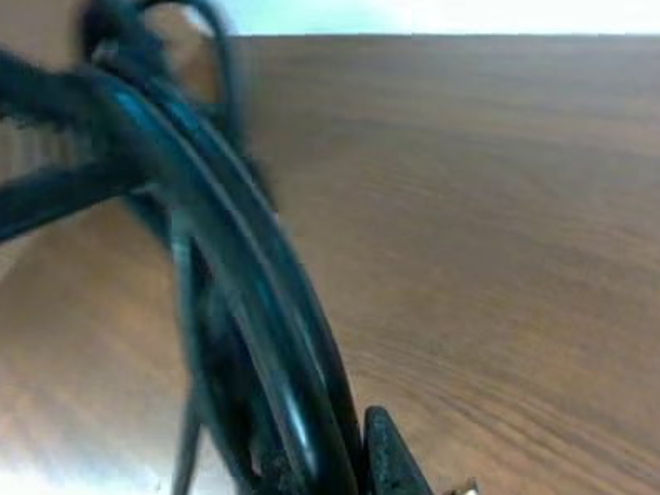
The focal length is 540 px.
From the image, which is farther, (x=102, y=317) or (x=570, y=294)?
(x=102, y=317)

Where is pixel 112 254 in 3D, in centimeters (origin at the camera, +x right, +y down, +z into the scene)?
(-30.1, 0.9, 76.5)

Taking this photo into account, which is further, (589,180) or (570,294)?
(589,180)

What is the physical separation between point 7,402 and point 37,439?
0.101 m

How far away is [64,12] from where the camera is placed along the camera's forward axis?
0.841 metres

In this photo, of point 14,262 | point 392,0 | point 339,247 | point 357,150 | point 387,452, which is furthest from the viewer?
point 14,262

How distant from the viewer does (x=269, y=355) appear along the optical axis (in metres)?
0.076

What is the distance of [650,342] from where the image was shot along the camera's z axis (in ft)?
1.198

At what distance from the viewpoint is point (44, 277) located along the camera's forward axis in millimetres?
819

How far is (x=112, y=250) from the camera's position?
0.768 meters

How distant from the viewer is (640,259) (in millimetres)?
400

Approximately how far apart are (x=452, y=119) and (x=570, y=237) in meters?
0.206

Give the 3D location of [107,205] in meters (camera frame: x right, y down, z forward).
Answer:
(-0.342, -0.064, 0.848)

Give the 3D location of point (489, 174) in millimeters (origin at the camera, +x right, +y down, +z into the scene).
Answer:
(154, -71, 517)

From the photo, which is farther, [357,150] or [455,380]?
[357,150]

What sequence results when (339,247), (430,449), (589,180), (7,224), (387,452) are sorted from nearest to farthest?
(387,452)
(7,224)
(430,449)
(589,180)
(339,247)

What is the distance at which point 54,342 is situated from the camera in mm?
714

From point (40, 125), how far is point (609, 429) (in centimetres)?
36.5

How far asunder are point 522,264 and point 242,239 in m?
0.404

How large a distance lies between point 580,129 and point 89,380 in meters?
0.594

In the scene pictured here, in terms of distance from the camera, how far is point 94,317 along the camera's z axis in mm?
701

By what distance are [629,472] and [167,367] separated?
17.39 inches

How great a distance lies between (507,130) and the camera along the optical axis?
0.534 meters
